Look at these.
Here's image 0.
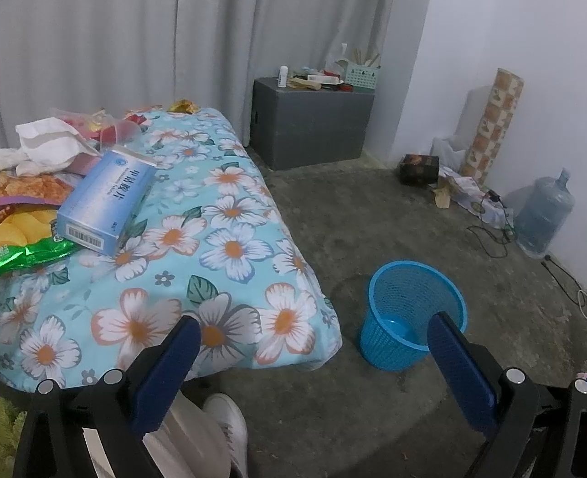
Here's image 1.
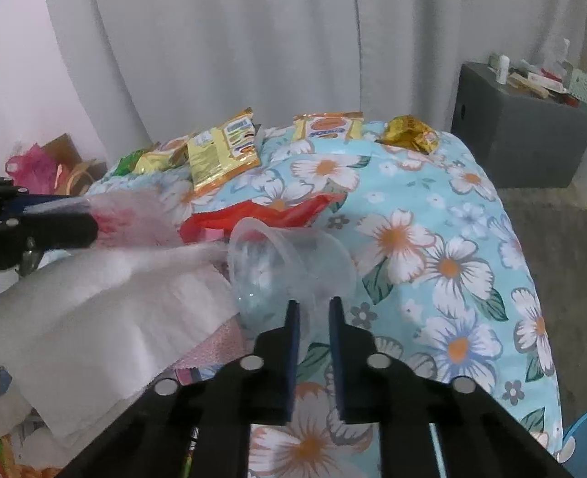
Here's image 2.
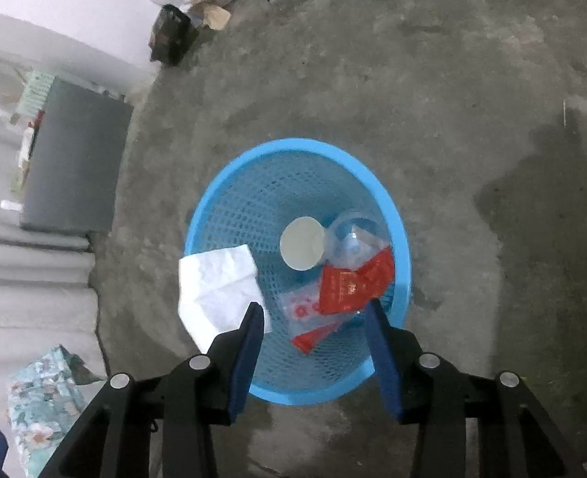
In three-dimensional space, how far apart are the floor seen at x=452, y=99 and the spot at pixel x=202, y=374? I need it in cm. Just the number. 49.5
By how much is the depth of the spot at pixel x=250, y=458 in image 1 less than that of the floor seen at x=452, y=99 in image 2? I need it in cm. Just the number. 24.4
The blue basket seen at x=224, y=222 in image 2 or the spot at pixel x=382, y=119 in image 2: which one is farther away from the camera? spot at pixel x=382, y=119 in image 2
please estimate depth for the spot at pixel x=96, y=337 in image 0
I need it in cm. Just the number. 17.6
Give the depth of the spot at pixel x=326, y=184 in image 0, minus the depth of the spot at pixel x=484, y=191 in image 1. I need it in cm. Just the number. 111.7
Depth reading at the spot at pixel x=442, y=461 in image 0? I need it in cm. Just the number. 49.1
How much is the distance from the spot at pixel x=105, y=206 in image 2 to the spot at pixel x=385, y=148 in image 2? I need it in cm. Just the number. 103.8
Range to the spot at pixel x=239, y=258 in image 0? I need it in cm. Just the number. 26.6
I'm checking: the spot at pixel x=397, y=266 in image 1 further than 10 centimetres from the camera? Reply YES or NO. YES
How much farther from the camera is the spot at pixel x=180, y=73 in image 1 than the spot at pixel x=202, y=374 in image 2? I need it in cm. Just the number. 77.5
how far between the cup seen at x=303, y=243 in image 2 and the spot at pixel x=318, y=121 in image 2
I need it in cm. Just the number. 25.8
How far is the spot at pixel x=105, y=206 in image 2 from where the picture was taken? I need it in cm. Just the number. 94.4
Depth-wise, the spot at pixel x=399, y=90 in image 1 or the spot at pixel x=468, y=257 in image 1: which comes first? spot at pixel x=468, y=257 in image 1
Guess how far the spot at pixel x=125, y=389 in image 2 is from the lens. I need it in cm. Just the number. 6.5
